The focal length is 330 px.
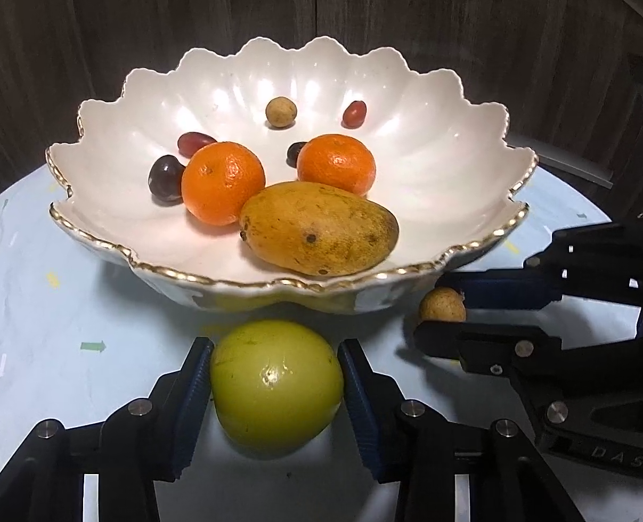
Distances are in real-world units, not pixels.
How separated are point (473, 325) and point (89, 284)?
19.7 centimetres

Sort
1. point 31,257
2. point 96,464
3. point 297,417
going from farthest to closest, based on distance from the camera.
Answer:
point 31,257, point 297,417, point 96,464

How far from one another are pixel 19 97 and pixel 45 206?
0.866 ft

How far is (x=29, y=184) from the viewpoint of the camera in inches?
8.41

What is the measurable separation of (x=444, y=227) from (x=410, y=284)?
0.09m

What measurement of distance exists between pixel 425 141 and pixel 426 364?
17.0 centimetres

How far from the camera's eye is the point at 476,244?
10.9cm

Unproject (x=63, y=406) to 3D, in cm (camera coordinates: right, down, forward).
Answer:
(-11.9, 7.1, 10.7)

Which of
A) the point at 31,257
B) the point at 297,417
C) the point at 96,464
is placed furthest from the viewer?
the point at 31,257

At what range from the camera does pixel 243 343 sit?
9.9 centimetres

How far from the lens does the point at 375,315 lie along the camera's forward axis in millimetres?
158

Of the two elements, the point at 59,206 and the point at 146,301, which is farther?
the point at 146,301

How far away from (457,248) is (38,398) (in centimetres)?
20.0

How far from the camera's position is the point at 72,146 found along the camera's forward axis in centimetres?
13.9

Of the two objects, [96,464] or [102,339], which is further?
[102,339]

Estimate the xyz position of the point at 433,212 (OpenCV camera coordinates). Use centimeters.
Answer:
(6.9, -2.9, 19.1)

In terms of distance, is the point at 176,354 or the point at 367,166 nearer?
the point at 176,354

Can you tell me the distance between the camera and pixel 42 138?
1.071 ft

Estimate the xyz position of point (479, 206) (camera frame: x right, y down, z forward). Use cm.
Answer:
(8.5, -2.8, 16.0)

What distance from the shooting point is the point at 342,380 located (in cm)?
10.7

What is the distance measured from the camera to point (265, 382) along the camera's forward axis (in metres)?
0.09

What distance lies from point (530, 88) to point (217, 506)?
22.28 inches

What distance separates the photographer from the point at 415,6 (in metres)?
0.31
